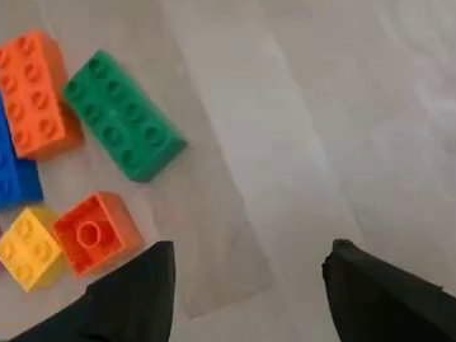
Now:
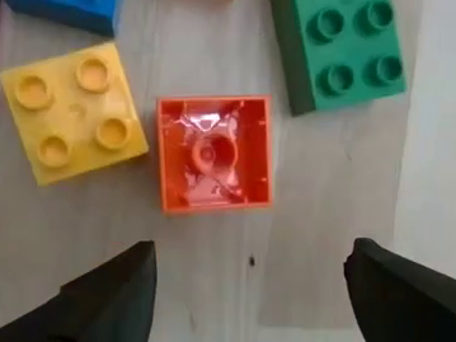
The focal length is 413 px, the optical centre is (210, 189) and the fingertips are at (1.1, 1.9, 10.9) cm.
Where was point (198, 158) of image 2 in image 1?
[81, 241]
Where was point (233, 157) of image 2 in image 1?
[94, 232]
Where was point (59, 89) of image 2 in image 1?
[14, 243]
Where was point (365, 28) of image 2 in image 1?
[132, 122]
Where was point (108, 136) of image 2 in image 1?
[40, 253]
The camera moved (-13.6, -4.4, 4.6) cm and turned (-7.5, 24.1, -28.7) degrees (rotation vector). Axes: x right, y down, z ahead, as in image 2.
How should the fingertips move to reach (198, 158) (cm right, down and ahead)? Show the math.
In image 1: (81, 241)
Lens distortion: small
With the camera's turn undone = (81, 241) rotated by (7.5, -24.1, 28.7) degrees = (-145, 56)
Parallax in x = -145 - 198 = -343 px
Pixels from centre = -145 - 210 = -355 px
Depth = (focal length * move right - pixels from centre * move ahead) / parallax = (413 * (-13.6) - (-355) * 4.6) / (-343) = (-5616.8 - (-1633)) / (-343) = -3983.8 / (-343) = 11.6 cm
Right of the camera = (x - centre x) * depth / focal length = (198 - 210) * 11.6 / 413 = -0.3 cm
Down from the camera = (y - centre y) * depth / focal length = (158 - 189) * 11.6 / 413 = -0.9 cm
From the fingertips = (right, down, depth) - fingertips = (-0.3, -0.9, 11.6) - (1.1, 1.9, 10.9) = (-1.4, -2.8, 0.7) cm
If I closed now, would that point be between the fingertips? no
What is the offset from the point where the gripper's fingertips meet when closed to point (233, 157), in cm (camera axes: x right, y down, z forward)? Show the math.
In image 1: (94, 232)
Lens distortion: small
With the camera's turn undone = (94, 232) rotated by (7.5, -24.1, 28.7) degrees = (-121, 56)
Parallax in x = -121 - 233 = -354 px
Pixels from centre = -121 - 210 = -331 px
Depth = (focal length * move right - pixels from centre * move ahead) / parallax = (413 * (-13.6) - (-331) * 4.6) / (-354) = (-5616.8 - (-1522.6)) / (-354) = -4094.2 / (-354) = 11.6 cm
Right of the camera = (x - centre x) * depth / focal length = (233 - 210) * 11.6 / 413 = 0.6 cm
Down from the camera = (y - centre y) * depth / focal length = (157 - 189) * 11.6 / 413 = -0.9 cm
From the fingertips = (right, down, depth) - fingertips = (0.6, -0.9, 11.6) - (1.1, 1.9, 10.9) = (-0.5, -2.8, 0.7) cm
If I closed now, would that point be between the fingertips? no
